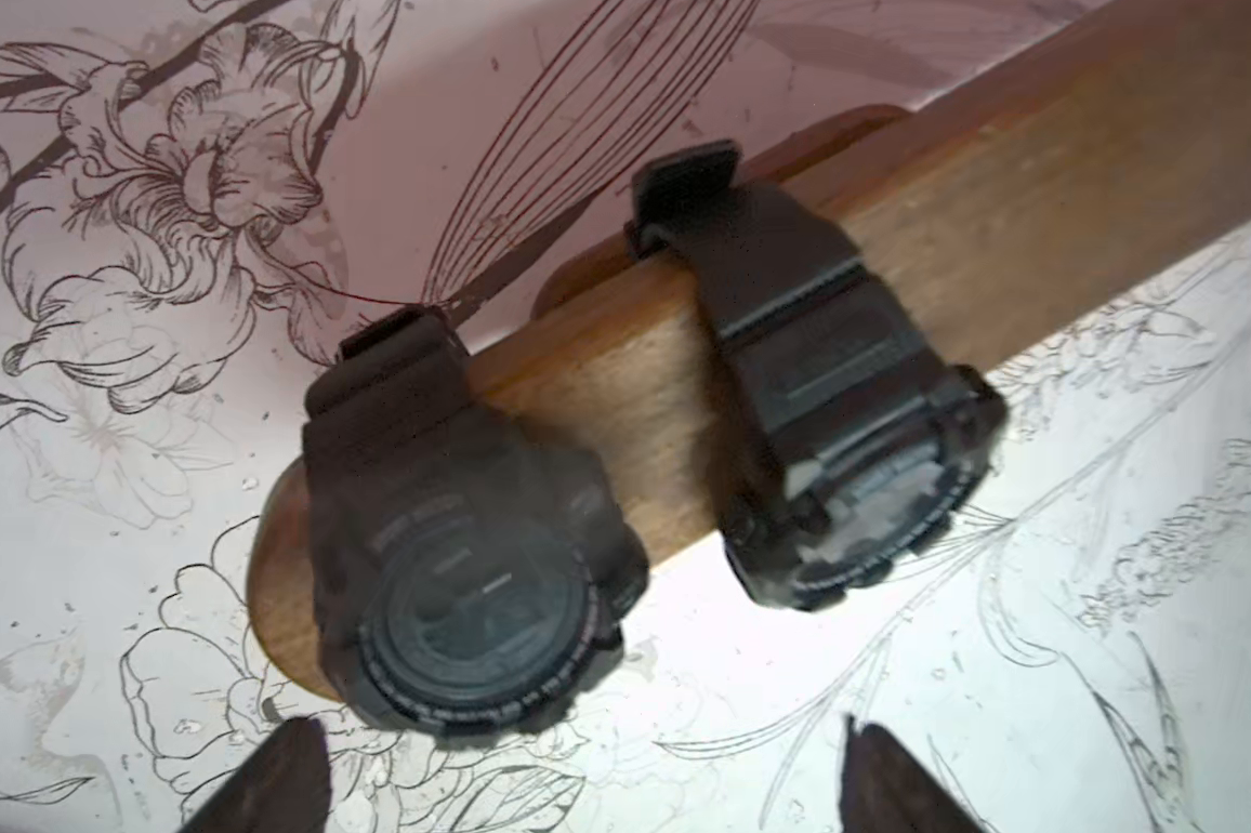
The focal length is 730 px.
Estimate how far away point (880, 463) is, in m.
0.111
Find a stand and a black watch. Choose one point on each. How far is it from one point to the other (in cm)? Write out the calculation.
Stand: at (1048, 199), depth ≈ 13.3 cm
Black watch: at (472, 569), depth ≈ 10.6 cm
Gap in the image plane ≈ 11.5 cm
Depth gap = 13.3 - 10.6 = 2.7 cm
Distance = sqrt(gap in the image plane^2 + depth gap^2) = sqrt(11.5^2 + 2.7^2) = 11.8 cm
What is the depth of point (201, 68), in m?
0.190
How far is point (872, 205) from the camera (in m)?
0.128
